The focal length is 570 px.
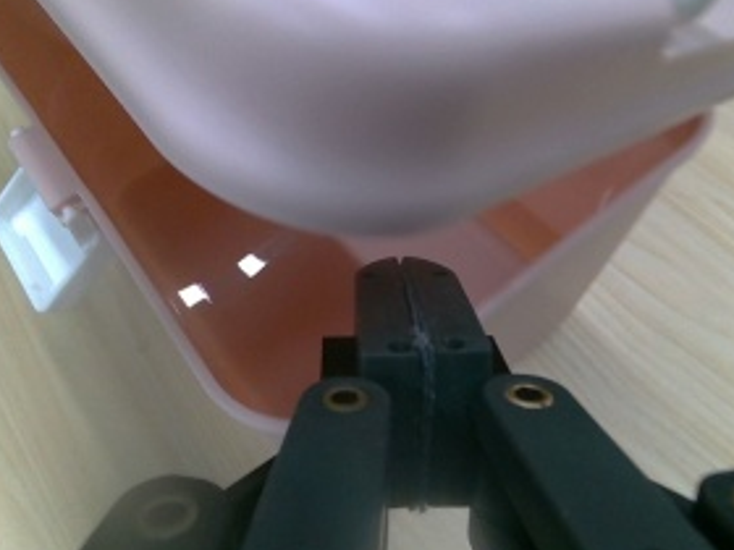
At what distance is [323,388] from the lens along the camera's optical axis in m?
0.074

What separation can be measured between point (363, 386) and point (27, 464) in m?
0.228

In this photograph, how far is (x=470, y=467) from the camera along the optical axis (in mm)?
80

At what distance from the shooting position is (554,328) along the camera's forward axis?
25.3cm

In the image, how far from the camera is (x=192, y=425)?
0.244 meters

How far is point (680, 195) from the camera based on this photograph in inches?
11.66

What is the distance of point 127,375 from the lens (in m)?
0.255

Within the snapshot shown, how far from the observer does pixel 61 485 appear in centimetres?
23.3

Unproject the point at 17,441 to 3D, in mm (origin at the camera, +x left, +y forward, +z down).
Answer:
(152, 242, 72)

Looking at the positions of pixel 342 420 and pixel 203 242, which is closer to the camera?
pixel 342 420

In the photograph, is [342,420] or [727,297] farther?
[727,297]

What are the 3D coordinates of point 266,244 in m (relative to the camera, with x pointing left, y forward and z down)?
(0.051, 0.285, -0.015)

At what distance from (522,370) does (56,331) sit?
0.218 metres

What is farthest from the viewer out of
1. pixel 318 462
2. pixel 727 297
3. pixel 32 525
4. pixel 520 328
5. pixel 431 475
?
pixel 727 297

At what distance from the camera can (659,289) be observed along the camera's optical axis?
0.270 meters

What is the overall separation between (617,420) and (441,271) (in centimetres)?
16.6

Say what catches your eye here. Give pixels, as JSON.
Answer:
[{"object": "lifted lid", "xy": [360, 77]}]
